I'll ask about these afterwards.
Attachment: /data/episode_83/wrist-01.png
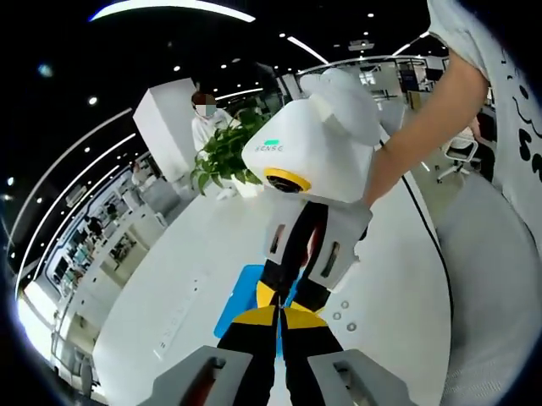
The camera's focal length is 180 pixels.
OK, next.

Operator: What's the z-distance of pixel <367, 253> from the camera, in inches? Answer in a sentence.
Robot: The depth is 13 inches.
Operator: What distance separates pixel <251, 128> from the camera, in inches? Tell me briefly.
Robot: Approximately 23 inches.
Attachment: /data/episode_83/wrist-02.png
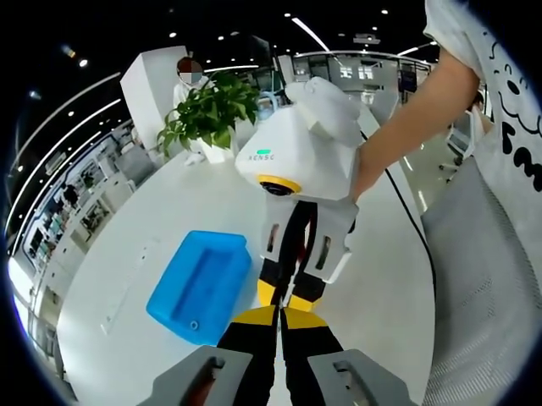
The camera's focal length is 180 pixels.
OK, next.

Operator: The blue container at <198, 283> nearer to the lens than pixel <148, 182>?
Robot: Yep.
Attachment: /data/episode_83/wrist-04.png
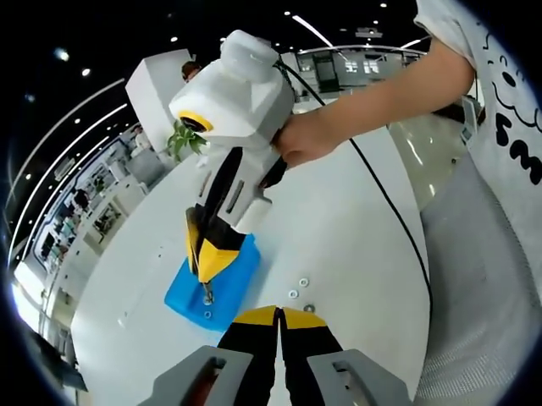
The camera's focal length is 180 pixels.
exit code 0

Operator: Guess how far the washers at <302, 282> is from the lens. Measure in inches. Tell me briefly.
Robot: Roughly 11 inches.
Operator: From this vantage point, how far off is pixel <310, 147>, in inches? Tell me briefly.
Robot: About 6 inches.
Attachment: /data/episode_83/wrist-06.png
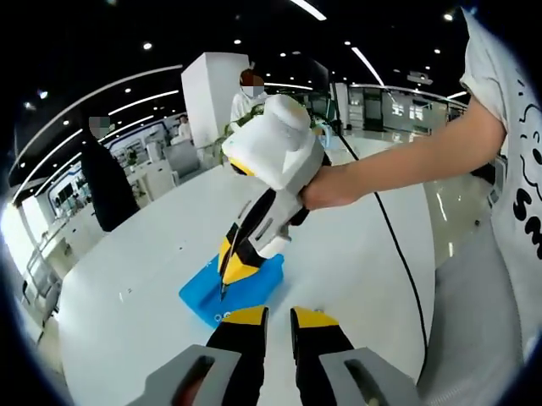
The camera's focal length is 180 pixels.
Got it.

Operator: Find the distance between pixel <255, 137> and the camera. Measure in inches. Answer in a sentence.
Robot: It's roughly 5 inches from the lens.
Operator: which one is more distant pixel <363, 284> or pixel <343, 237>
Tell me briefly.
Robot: Pixel <343, 237>, by depth.
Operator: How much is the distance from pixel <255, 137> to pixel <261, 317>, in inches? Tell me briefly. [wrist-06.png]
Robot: 5 inches or so.
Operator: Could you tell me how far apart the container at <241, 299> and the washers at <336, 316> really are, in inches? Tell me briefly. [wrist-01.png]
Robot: Estimated: 8 inches.
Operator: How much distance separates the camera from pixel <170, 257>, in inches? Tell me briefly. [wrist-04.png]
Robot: Depth: 16 inches.
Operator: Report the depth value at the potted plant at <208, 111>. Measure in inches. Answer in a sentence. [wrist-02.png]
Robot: That's 18 inches.
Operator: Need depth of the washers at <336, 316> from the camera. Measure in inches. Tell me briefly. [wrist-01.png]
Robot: Estimated at 11 inches.
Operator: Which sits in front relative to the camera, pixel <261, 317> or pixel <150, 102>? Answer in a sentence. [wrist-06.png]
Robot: That would be pixel <261, 317>.
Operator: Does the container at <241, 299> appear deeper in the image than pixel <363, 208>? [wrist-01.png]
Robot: Yep.
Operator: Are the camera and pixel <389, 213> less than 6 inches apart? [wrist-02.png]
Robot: Nope.
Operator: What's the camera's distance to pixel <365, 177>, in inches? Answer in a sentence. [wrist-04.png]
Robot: The camera is 17 inches from pixel <365, 177>.
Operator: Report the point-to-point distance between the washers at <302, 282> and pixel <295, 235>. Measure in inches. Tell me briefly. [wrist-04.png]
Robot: Just about 4 inches.
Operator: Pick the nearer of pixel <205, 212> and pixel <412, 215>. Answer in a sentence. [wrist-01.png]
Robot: Pixel <412, 215> is the nearer one.
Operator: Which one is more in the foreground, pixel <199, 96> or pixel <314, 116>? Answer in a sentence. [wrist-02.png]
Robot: Pixel <314, 116> is closer.
